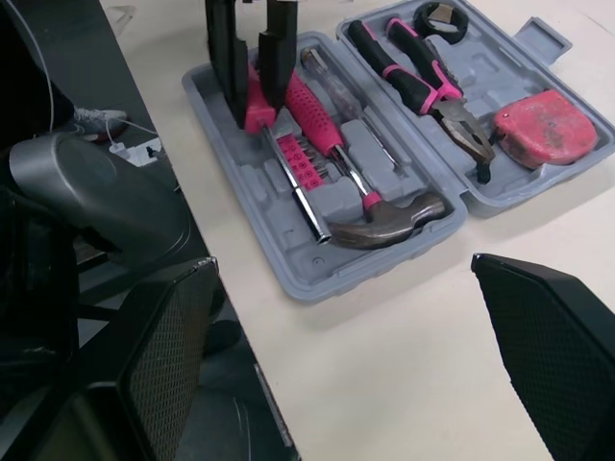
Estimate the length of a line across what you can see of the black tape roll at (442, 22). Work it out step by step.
Physical size: about 4.6 cm
Endpoints: (414, 15), (467, 28)
Size in pixels = sqrt((467 - 414)^2 + (28 - 15)^2) = 55 px
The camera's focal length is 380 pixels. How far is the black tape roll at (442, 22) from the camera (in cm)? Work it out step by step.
Distance = focal length * physical size / size in pixels = 380 * 4.6 / 55 = 31.8 cm
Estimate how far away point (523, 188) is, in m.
0.23
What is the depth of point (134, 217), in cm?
37.8
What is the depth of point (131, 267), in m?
0.44
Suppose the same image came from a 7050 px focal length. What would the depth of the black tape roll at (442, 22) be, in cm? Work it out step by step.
Distance = focal length * physical size / size in pixels = 7050 * 4.6 / 55 = 589.6 cm
